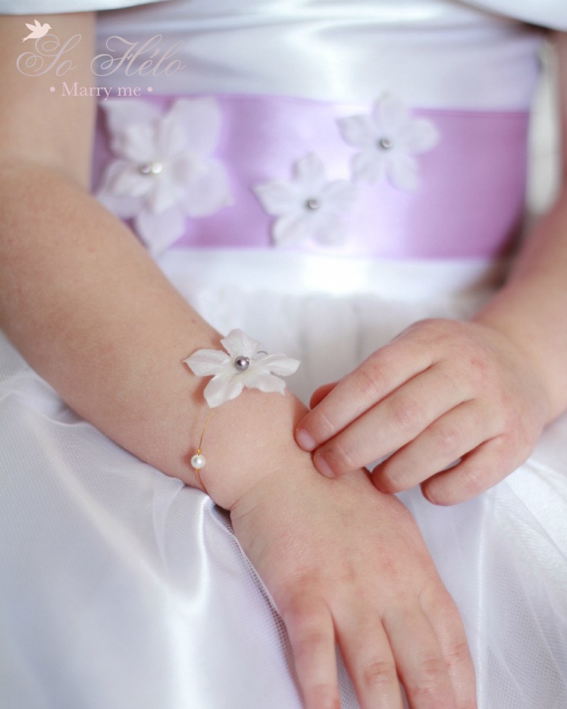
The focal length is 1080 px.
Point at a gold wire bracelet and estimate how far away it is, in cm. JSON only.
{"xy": [236, 377], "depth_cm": 34.6}
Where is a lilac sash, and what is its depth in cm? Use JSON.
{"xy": [381, 212], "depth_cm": 45.0}
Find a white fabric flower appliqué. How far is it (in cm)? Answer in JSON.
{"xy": [163, 167], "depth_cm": 44.1}
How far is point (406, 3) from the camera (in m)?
0.439
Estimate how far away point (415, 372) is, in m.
0.345
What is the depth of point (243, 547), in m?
0.330
